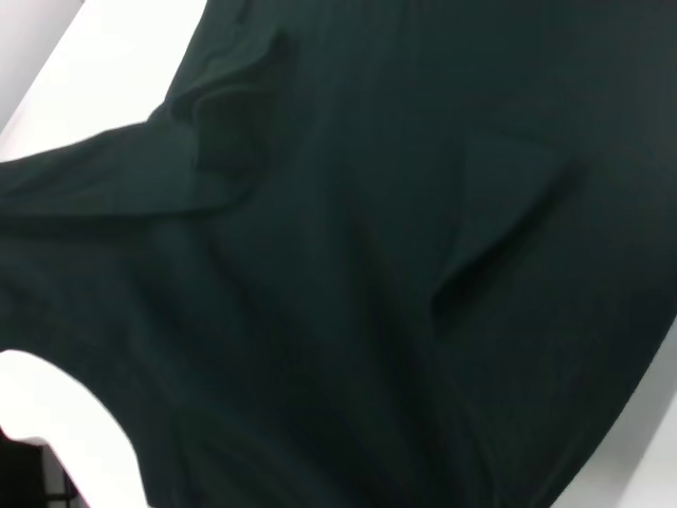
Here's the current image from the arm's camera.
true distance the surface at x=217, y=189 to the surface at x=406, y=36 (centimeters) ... 15.4
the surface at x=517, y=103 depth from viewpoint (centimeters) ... 34.5
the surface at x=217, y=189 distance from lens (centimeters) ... 42.1
